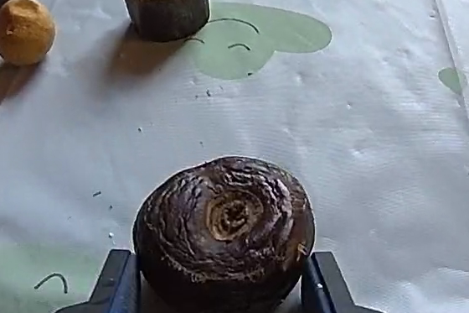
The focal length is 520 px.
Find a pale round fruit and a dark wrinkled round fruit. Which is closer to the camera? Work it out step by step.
Pale round fruit: at (24, 26), depth ≈ 18.2 cm
Dark wrinkled round fruit: at (224, 234), depth ≈ 11.4 cm
Comparison: 11.4 < 18.2
Closer: dark wrinkled round fruit
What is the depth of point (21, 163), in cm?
16.3
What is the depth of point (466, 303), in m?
0.119
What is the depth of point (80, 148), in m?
0.166
